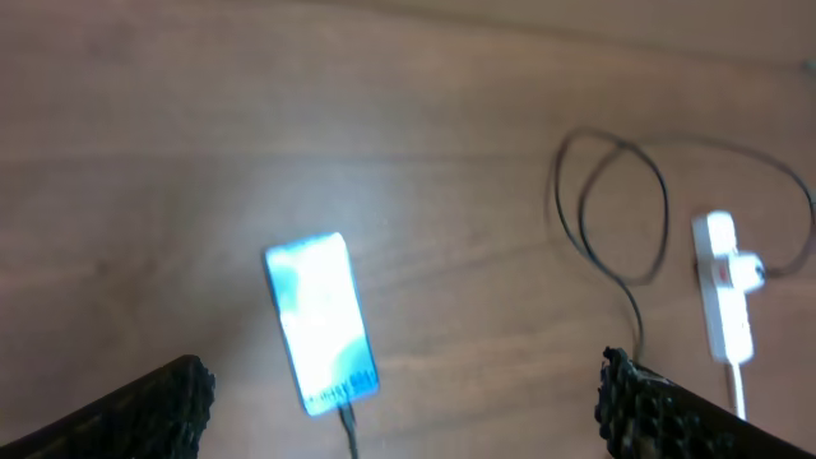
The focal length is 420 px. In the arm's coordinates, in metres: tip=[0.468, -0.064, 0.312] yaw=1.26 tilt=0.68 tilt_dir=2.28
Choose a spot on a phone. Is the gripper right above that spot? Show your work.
Phone: at (313, 288)
Going straight down, the gripper lands at: (276, 299)
Error right in the picture ≈ 0.032 m
Error up in the picture ≈ 0.009 m
Picture right, in the arm's axes = (cos(yaw), sin(yaw)) = (cos(1.26), sin(1.26)) = (0.306, 0.952)
Picture up, in the arm's axes = (-sin(yaw), cos(yaw)) = (-0.952, 0.306)
Move = error right * picture right + error up * picture up = 0.032 * (0.306, 0.952) + 0.009 * (-0.952, 0.306) = (0.001, 0.033) m
Goal = tip + move = (0.468, -0.064) + (0.001, 0.033) = (0.469, -0.031) m
Length of the move = sqrt(0.001^2 + 0.033^2) = 0.033 m
Lined up (within 0.02 m)? 0.033 >= 0.02, so no
